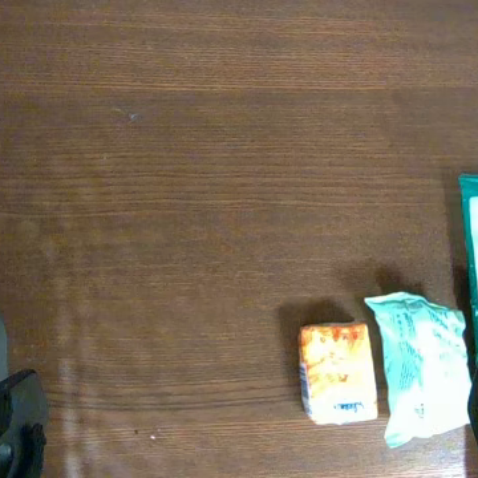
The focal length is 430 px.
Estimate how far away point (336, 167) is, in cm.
37.3
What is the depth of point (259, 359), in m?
0.358
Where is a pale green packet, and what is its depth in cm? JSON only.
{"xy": [425, 357], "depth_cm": 32.0}
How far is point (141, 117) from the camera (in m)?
0.367
